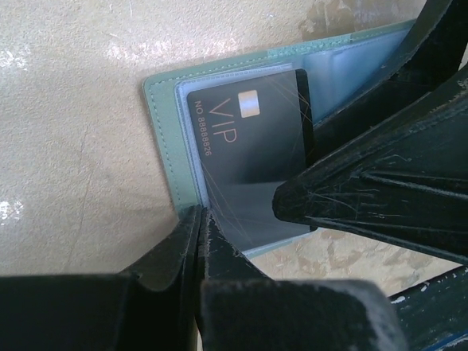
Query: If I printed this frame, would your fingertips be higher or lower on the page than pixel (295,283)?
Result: Higher.
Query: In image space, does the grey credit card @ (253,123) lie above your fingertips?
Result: Yes.
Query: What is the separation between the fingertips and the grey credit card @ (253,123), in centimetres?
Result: About 4.9 centimetres.
